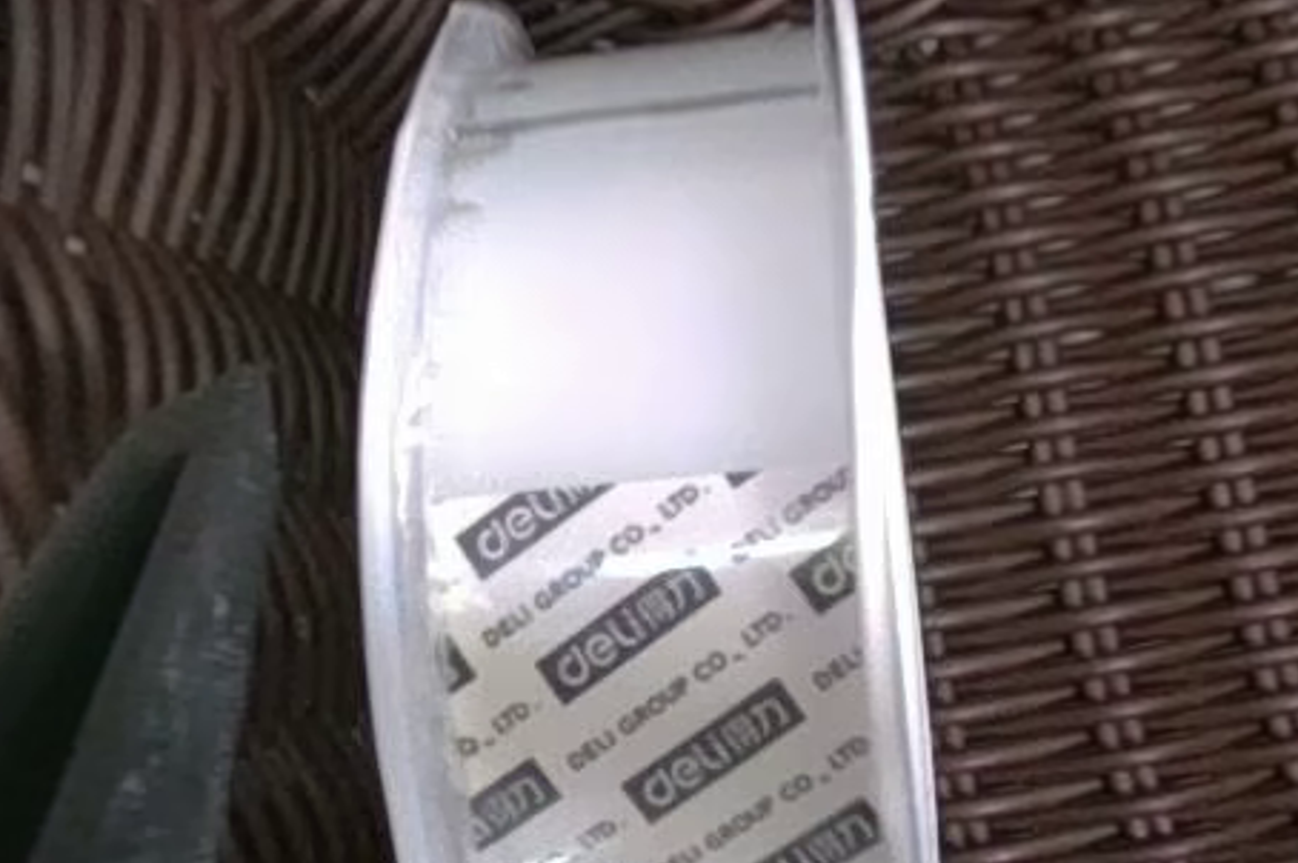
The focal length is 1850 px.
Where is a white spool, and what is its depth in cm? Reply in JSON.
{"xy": [638, 655], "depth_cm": 13.1}
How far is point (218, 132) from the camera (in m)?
0.188
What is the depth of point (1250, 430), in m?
0.229
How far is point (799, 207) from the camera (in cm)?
14.0
